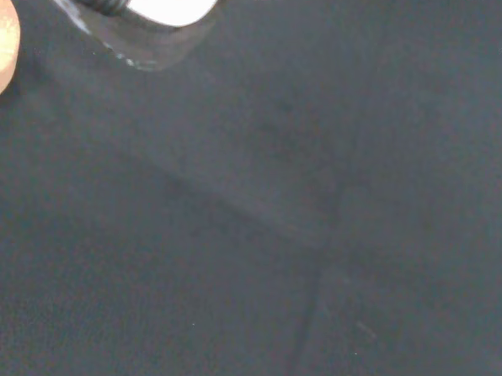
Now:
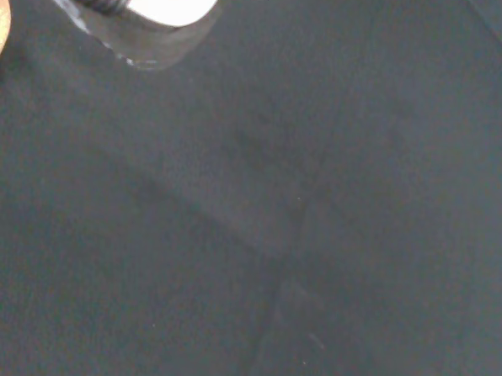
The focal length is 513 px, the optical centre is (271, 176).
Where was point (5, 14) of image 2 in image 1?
[14, 25]
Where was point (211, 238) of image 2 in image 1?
[243, 232]
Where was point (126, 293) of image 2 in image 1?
[162, 293]
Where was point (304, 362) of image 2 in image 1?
[355, 353]
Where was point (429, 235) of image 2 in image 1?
[475, 212]
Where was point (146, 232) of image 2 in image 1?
[175, 231]
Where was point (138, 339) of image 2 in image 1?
[179, 339]
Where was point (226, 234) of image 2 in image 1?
[258, 226]
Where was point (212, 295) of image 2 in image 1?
[250, 289]
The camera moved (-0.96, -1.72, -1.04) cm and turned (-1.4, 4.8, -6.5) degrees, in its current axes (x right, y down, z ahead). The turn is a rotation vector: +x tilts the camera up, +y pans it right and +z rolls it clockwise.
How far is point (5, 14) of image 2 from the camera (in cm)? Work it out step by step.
Same point in image 1: (14, 25)
Lens distortion: small
With the camera's turn undone = (14, 25) rotated by (1.4, -4.8, 6.5) degrees = (-24, -28)
Shift in y = -28 - 14 = -42 px
Pixels from centre = -28 - 176 = -204 px
Depth = (focal length × move down - pixels from centre × move ahead) / shift = (513 × (-1.72) - (-204) × (-1.04)) / (-42) = (-882.36 - 212.16) / (-42) = -1094.52 / (-42) = 26.1 cm
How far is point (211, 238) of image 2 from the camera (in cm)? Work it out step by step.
Same point in image 1: (243, 232)
Lens distortion: small
With the camera's turn undone = (243, 232) rotated by (1.4, -4.8, 6.5) degrees = (194, 214)
Shift in y = 214 - 238 = -24 px
Pixels from centre = 214 - 176 = 38 px
Depth = (focal length × move down - pixels from centre × move ahead) / shift = (513 × (-1.72) - 38 × (-1.04)) / (-24) = (-882.36 - (-39.52)) / (-24) = -842.84 / (-24) = 35.1 cm
